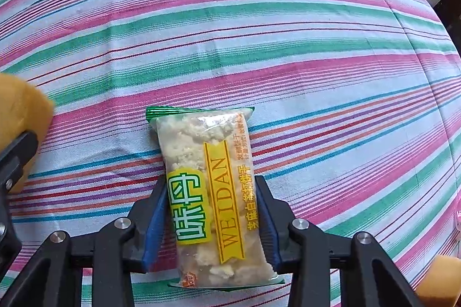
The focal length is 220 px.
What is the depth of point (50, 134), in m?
0.129
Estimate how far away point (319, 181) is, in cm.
13.1
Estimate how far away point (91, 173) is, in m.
0.124
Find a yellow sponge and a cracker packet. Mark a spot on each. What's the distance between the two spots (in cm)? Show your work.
Yellow sponge: pixel (30, 109), depth: about 10.6 cm
Cracker packet: pixel (206, 152), depth: about 10.7 cm
Gap in the image plane: about 11.3 cm
Depth gap = 10.7 - 10.6 = 0.1 cm
Straight-line distance = sqrt(gap in the image plane^2 + depth gap^2) = sqrt(11.3^2 + 0.1^2) = 11.3 cm
